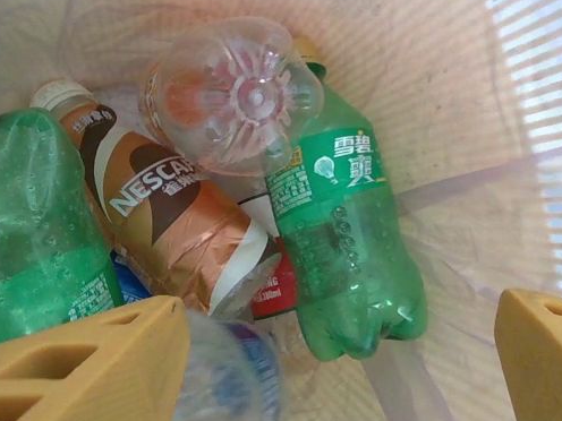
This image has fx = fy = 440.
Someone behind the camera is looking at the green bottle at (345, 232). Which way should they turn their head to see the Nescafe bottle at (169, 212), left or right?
Left

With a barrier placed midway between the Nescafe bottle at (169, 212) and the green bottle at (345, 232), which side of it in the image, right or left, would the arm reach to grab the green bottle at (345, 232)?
Right

